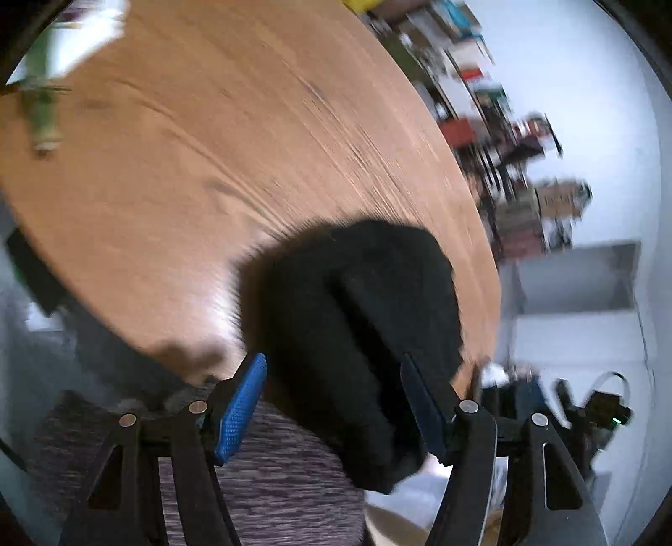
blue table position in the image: Not in the image.
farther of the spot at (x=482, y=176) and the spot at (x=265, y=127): The spot at (x=482, y=176).
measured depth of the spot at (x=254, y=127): 19.6 centimetres.
